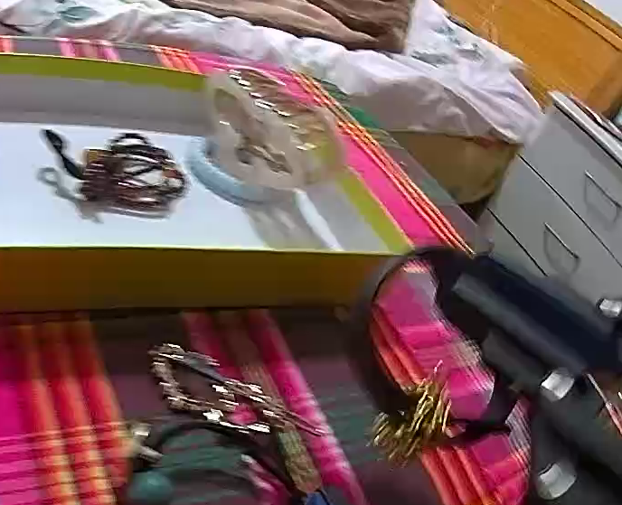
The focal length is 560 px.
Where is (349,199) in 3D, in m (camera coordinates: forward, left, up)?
(0.292, -0.021, 0.028)

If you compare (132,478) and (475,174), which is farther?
(475,174)

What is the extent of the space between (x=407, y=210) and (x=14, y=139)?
249 millimetres

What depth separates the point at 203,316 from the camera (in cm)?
21.1

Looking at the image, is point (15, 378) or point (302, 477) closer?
point (15, 378)

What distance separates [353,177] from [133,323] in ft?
0.481

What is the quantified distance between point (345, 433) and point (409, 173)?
10.86 inches

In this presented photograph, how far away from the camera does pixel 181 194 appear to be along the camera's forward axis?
0.261 metres

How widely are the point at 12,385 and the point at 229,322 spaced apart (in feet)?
0.295

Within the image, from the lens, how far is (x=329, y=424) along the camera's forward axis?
7.88 inches

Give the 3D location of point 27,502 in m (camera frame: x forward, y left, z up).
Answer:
(0.124, 0.074, -0.067)

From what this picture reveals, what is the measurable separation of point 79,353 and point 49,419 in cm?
2.9

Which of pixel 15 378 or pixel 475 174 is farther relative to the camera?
pixel 475 174

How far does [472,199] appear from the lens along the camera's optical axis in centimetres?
118.1

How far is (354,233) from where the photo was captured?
0.286 meters

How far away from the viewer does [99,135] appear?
27.4cm

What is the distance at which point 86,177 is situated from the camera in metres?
0.223

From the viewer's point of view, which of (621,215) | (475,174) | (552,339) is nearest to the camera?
(552,339)

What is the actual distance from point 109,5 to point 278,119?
49.4 cm

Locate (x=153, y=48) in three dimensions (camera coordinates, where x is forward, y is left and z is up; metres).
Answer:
(0.409, 0.114, 0.165)

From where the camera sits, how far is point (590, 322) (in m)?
0.153

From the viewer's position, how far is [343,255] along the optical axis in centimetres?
22.8

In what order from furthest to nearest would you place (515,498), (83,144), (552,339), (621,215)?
(621,215) → (83,144) → (515,498) → (552,339)
